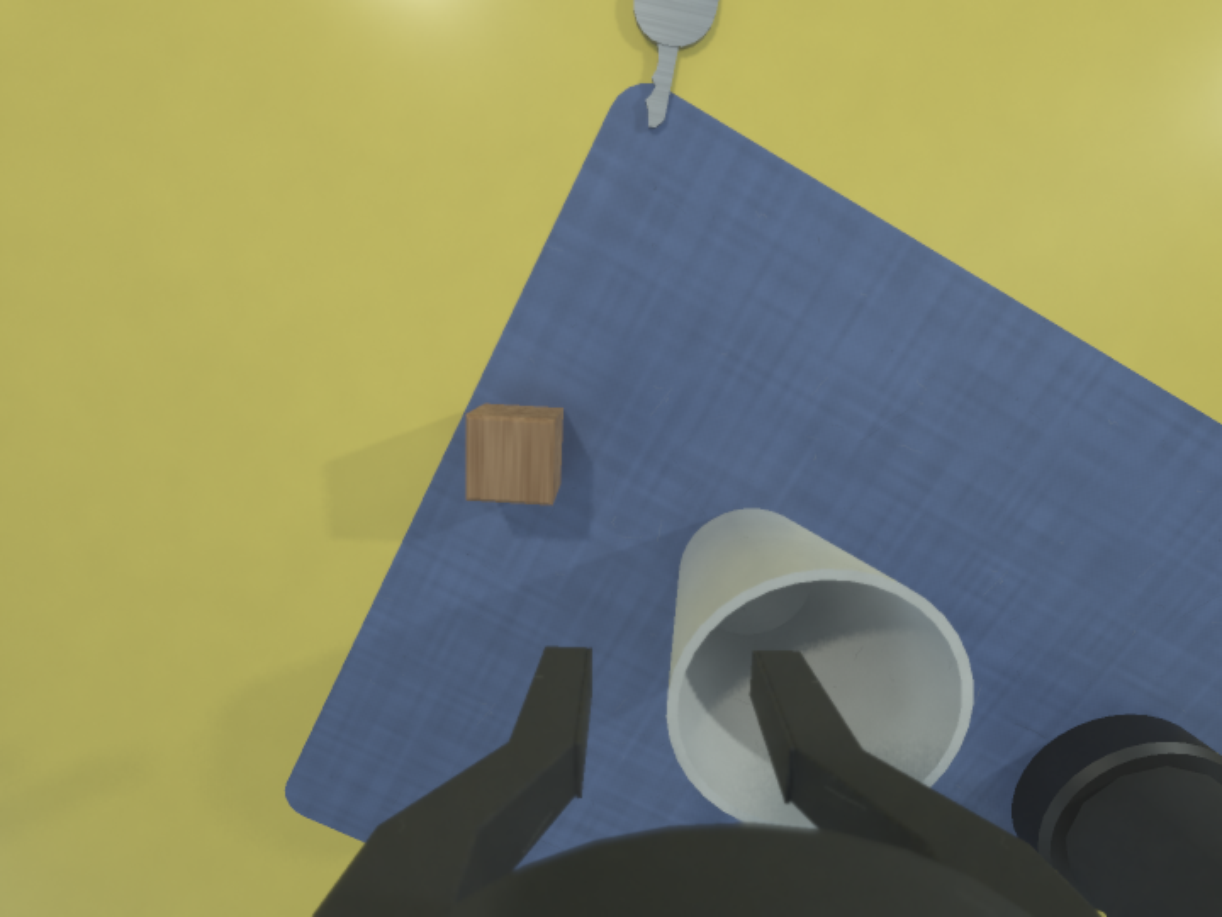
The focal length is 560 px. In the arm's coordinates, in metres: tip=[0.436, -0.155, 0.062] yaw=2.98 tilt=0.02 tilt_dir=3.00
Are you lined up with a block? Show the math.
Block: at (513, 454)
Spot straight below the gripper: (647, 516)
Gap right in the picture ≈ -0.048 m
Gap up in the picture ≈ 0.033 m
Picture right, in the arm's axes = (cos(yaw), sin(yaw)) = (cos(2.98), sin(2.98)) = (-0.987, 0.161)
Picture up, in the arm's axes = (-sin(yaw), cos(yaw)) = (-0.161, -0.987)
Move = gap right * picture right + gap up * picture up = -0.048 * (-0.987, 0.161) + 0.033 * (-0.161, -0.987) = (0.042, -0.040) m
Goal = tip + move = (0.436, -0.155) + (0.042, -0.040) = (0.478, -0.195) m
Distance to move = sqrt(0.042^2 + (-0.040)^2) = 0.058 m
Lined up (within 0.02 m)? 0.058 >= 0.02, so no
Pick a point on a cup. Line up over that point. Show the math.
Cup: at (844, 641)
Spot straight below the gripper: (647, 516)
Gap right in the picture ≈ 0.071 m
Gap up in the picture ≈ -0.036 m
Picture right, in the arm's axes = (cos(yaw), sin(yaw)) = (cos(2.98), sin(2.98)) = (-0.987, 0.161)
Picture up, in the arm's axes = (-sin(yaw), cos(yaw)) = (-0.161, -0.987)
Move = gap right * picture right + gap up * picture up = 0.071 * (-0.987, 0.161) + (-0.036) * (-0.161, -0.987) = (-0.064, 0.047) m
Goal = tip + move = (0.436, -0.155) + (-0.064, 0.047) = (0.372, -0.108) m
Distance to move = sqrt((-0.064)^2 + 0.047^2) = 0.079 m
Lined up to begin with (within 0.02 m)? 0.079 >= 0.02, so no
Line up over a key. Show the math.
Key: at (671, 38)
Spot straight below the gripper: (647, 516)
Gap right in the picture ≈ 0.006 m
Gap up in the picture ≈ 0.170 m
Picture right, in the arm's axes = (cos(yaw), sin(yaw)) = (cos(2.98), sin(2.98)) = (-0.987, 0.161)
Picture up, in the arm's axes = (-sin(yaw), cos(yaw)) = (-0.161, -0.987)
Move = gap right * picture right + gap up * picture up = 0.006 * (-0.987, 0.161) + 0.170 * (-0.161, -0.987) = (-0.033, -0.167) m
Goal = tip + move = (0.436, -0.155) + (-0.033, -0.167) = (0.403, -0.322) m
Distance to move = sqrt((-0.033)^2 + (-0.167)^2) = 0.170 m
Lined up to begin with (within 0.02 m)? 0.170 >= 0.02, so no
